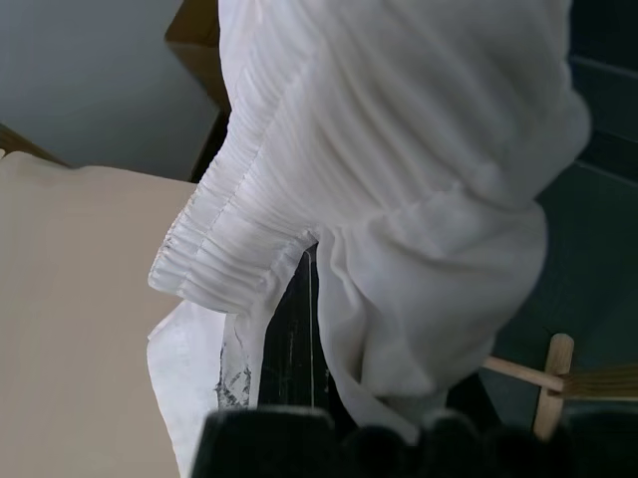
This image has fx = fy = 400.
From the viewpoint of this photo, the point at (x=446, y=89) is 3.9 inches away.
The Euclidean distance from the point at (x=437, y=213) to the point at (x=545, y=97) measures 1.7 inches.
From the lens, the point at (x=241, y=269) is about 4.3 inches away.
The camera sees the point at (x=488, y=19) at a depth of 3.8 inches.
The distance from the camera to the point at (x=545, y=97) is 4.0 inches.
The camera is separated from the point at (x=437, y=213) by 3.7 inches.
The distance of the point at (x=400, y=58) from the point at (x=488, y=19) is about 0.9 inches.
